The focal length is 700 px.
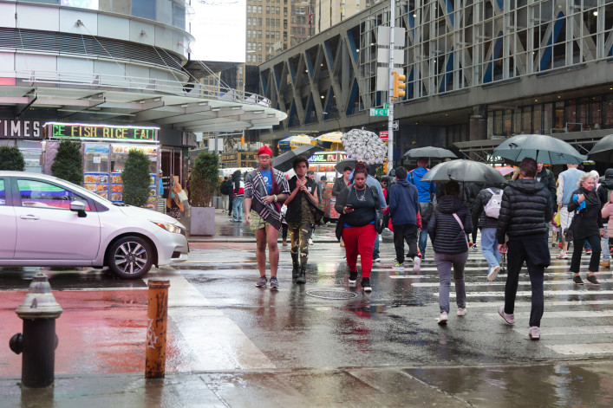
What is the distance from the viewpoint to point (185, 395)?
519 centimetres

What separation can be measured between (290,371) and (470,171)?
21.1 ft

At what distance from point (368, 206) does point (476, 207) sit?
263 cm

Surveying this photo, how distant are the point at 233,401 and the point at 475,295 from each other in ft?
20.8

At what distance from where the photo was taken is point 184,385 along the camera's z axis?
547 centimetres

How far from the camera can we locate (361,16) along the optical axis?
2542 inches

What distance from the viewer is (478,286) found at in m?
11.6

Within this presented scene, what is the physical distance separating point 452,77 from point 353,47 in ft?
59.9

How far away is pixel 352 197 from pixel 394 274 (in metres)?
2.88

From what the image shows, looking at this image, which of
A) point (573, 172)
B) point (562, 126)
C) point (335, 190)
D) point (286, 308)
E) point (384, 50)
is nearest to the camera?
point (286, 308)

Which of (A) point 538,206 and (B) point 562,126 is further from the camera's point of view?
(B) point 562,126

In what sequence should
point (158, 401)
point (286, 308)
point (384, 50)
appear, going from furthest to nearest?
point (384, 50)
point (286, 308)
point (158, 401)

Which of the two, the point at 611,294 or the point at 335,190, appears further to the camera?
the point at 335,190

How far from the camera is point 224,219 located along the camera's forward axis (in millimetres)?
30375

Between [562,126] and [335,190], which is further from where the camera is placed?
[562,126]

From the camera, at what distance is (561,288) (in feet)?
37.5

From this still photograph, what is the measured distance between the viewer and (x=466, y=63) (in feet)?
162

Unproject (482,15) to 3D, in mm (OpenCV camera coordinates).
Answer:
(11838, -12713, 47344)

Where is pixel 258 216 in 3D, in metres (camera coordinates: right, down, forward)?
(-0.71, 0.19, 10.41)

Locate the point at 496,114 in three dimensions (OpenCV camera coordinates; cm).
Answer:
(1298, -611, 4812)

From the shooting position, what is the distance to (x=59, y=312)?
518cm

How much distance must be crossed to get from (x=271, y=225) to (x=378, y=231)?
5.85ft

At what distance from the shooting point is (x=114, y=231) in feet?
35.4
